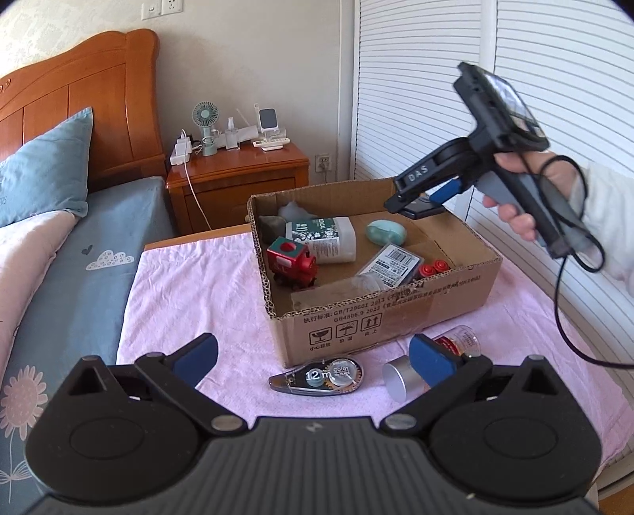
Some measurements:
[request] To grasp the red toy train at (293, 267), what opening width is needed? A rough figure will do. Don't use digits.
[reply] six centimetres
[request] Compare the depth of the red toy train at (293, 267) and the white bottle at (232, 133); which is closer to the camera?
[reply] the red toy train
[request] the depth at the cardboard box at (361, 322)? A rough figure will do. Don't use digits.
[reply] twenty-six centimetres
